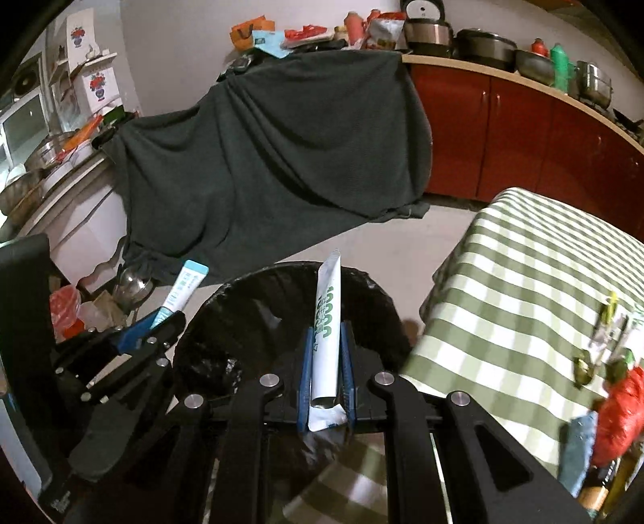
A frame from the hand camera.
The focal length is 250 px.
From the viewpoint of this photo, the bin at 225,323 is 27 cm away.
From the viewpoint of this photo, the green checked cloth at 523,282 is 14 cm away.
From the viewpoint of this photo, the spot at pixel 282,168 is 120 cm away.
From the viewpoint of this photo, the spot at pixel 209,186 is 116 cm away.
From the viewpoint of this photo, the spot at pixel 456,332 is 13 cm away.
